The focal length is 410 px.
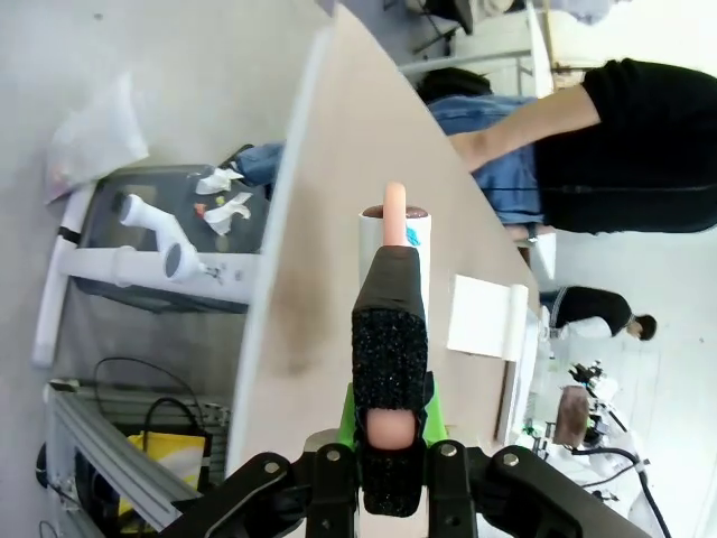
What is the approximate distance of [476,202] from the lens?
0.63m

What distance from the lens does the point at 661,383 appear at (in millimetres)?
2875

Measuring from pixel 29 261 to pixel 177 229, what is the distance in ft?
2.22

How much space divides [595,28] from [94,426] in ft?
13.94

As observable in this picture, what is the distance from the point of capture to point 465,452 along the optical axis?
0.10 metres

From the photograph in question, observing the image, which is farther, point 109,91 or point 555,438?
point 555,438

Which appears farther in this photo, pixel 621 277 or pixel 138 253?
pixel 621 277

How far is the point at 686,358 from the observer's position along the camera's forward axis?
277.7 centimetres

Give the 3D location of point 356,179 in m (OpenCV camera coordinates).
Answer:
(-0.002, -0.080, 0.335)

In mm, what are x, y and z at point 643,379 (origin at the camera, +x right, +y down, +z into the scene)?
(2608, 952, 2999)

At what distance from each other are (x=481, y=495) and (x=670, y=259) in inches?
164.07

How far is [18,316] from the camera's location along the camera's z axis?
0.70m

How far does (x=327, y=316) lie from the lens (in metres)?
0.31

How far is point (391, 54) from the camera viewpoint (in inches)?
81.85

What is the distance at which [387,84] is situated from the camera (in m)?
0.37

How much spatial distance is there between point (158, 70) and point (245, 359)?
1.11m

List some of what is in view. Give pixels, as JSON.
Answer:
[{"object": "lint roller", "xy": [392, 241]}]

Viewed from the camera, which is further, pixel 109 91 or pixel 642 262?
pixel 642 262
